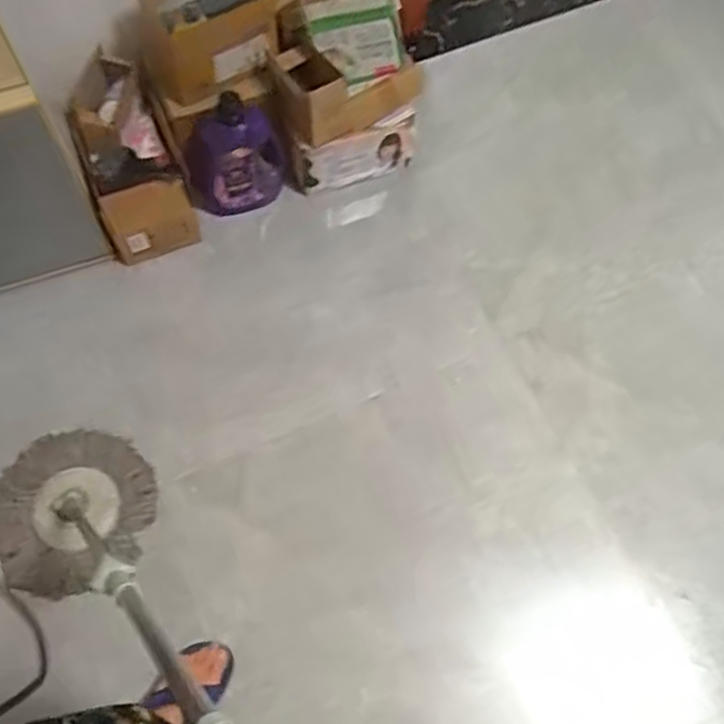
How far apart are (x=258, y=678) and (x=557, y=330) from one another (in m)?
0.95

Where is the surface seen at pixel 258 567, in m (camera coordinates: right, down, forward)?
(-0.198, 0.394, 1.366)

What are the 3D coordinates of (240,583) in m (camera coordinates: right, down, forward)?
(-0.232, 0.422, 1.355)

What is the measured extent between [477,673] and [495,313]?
759mm

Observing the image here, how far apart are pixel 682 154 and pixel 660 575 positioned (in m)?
1.09

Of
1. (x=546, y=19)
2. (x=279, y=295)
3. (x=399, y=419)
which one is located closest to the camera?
(x=399, y=419)

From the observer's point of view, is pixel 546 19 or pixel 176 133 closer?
pixel 176 133

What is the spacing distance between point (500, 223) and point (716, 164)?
2.020ft

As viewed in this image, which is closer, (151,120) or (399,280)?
(151,120)

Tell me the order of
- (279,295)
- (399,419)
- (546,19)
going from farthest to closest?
(546,19) → (279,295) → (399,419)

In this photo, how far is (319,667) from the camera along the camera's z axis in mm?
1313

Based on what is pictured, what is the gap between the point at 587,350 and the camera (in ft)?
5.21

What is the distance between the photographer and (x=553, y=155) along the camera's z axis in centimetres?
181.8

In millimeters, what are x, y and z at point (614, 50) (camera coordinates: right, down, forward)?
(697, -861, 1992)

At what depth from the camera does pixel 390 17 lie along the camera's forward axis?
140.2cm

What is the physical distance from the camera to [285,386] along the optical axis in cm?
158.4

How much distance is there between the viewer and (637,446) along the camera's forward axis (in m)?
1.51

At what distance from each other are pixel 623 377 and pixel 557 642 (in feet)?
1.88

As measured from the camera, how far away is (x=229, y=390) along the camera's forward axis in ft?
5.40

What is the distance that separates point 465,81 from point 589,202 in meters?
0.51

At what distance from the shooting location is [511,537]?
56.53 inches

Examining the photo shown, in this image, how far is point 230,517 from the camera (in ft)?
4.58
